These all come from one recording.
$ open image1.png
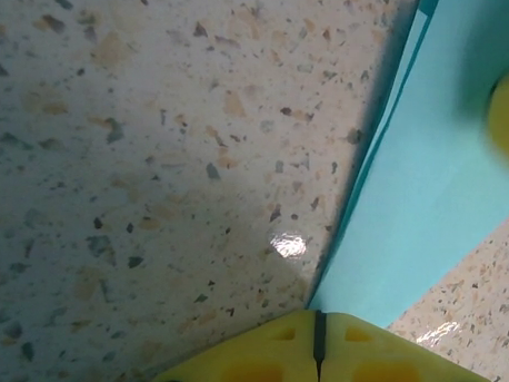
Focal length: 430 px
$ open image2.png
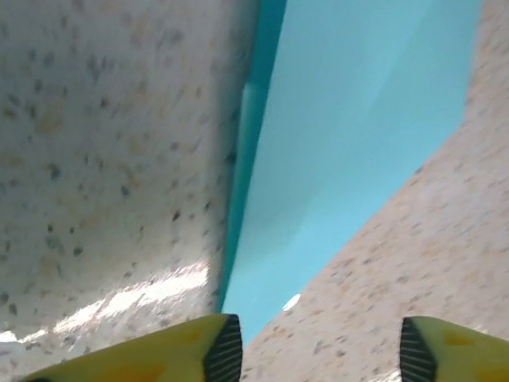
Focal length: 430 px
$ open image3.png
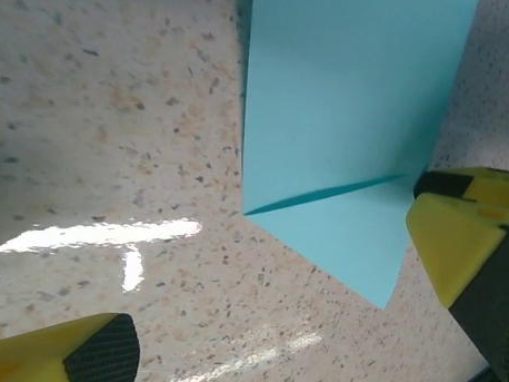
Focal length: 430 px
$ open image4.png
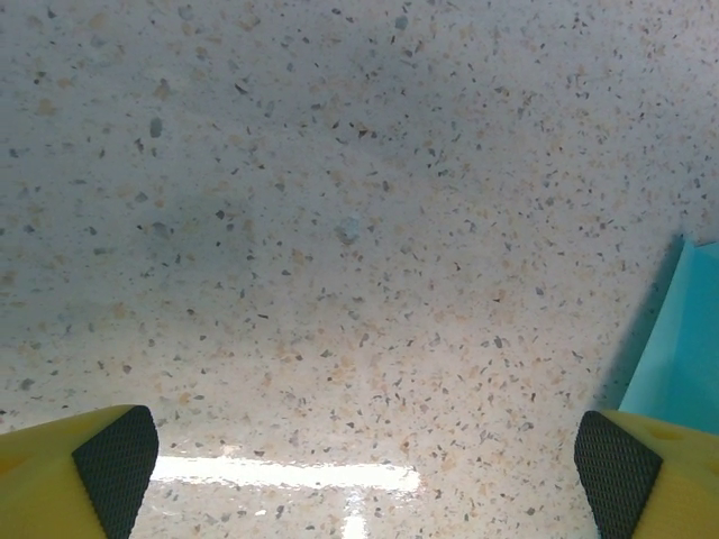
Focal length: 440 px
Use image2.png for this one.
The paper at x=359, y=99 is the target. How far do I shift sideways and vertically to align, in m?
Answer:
right: 0.013 meters, up: 0.029 meters
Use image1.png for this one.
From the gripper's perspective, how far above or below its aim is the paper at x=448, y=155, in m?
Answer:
up: 0.029 meters
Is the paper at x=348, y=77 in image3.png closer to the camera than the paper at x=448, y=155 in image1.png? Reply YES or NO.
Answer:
NO
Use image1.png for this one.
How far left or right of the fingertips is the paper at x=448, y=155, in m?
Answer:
right: 0.031 meters
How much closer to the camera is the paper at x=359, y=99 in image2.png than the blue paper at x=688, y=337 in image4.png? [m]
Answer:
0.046 meters
